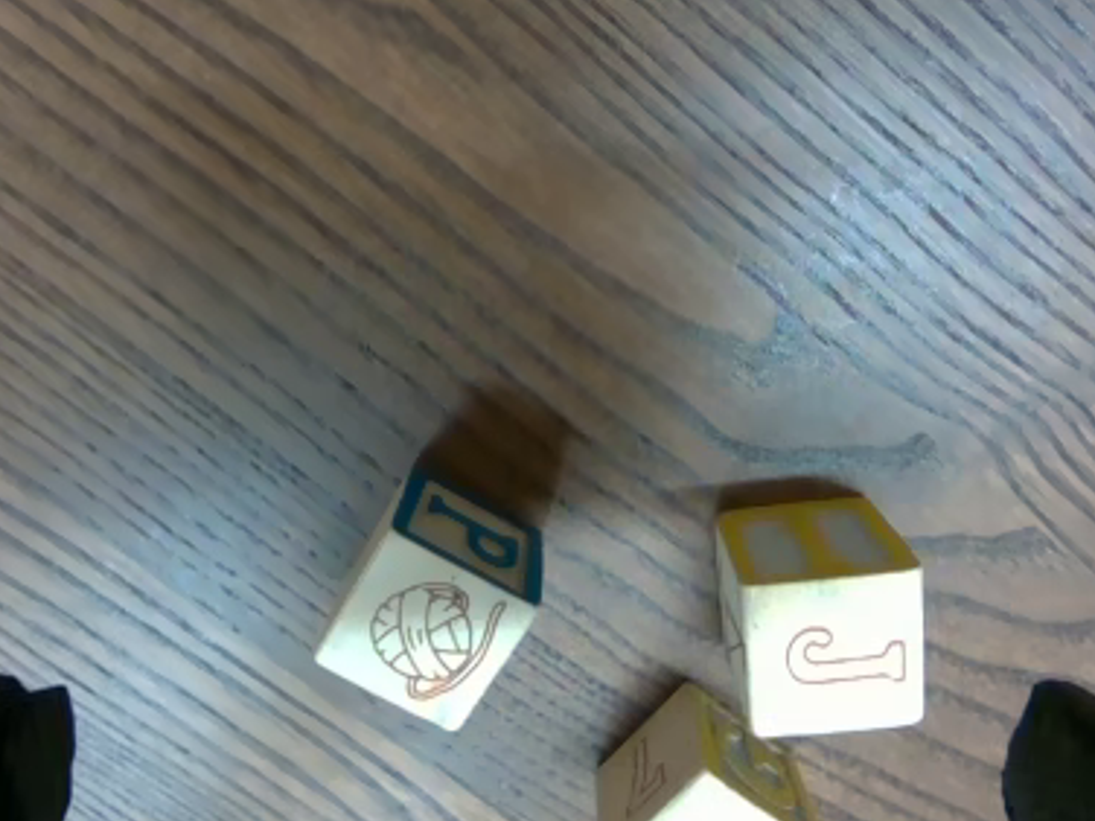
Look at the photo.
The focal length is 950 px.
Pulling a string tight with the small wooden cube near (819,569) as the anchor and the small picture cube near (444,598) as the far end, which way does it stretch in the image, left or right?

left

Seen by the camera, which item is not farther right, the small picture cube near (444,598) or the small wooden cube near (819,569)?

the small picture cube

